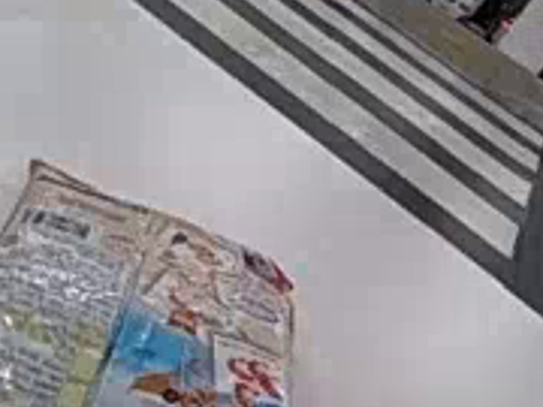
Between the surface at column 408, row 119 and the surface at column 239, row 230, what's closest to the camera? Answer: the surface at column 239, row 230
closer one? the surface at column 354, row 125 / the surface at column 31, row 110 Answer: the surface at column 31, row 110
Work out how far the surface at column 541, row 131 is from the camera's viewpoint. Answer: approx. 6.26 m
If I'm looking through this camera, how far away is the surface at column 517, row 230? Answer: approx. 3.52 m
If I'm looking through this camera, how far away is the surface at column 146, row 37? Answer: approx. 0.70 m
